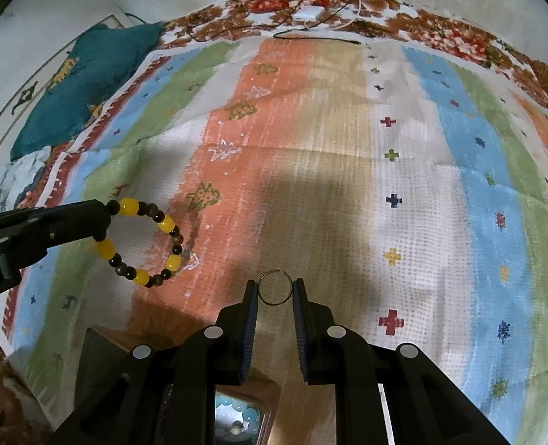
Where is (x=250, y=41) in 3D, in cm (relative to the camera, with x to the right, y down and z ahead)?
(-5.8, -43.2, 44.0)

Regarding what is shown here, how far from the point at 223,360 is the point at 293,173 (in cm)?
19.8

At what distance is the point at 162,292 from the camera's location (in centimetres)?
19.4

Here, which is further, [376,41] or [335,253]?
[376,41]

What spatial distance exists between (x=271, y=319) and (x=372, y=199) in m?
0.141

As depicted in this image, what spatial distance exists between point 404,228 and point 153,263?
0.241 m

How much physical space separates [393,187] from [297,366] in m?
0.185

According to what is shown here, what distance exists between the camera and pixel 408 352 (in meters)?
0.060

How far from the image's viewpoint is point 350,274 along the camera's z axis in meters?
0.180

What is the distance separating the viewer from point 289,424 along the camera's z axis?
0.128 meters

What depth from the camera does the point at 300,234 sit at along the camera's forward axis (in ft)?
0.675

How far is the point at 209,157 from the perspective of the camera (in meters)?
0.269

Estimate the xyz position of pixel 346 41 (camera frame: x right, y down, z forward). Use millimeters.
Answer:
(157, -405, 392)

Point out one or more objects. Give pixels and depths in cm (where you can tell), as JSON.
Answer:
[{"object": "similar box", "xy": [240, 418], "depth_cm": 13.4}, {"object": "teal pillow", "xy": [83, 84]}, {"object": "thin metal ring", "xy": [275, 286]}]

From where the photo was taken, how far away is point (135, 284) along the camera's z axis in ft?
0.654

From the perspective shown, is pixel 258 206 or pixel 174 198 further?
pixel 174 198

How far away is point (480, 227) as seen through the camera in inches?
6.76

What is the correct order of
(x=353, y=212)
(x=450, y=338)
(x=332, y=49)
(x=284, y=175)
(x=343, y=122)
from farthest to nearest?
1. (x=332, y=49)
2. (x=343, y=122)
3. (x=284, y=175)
4. (x=353, y=212)
5. (x=450, y=338)
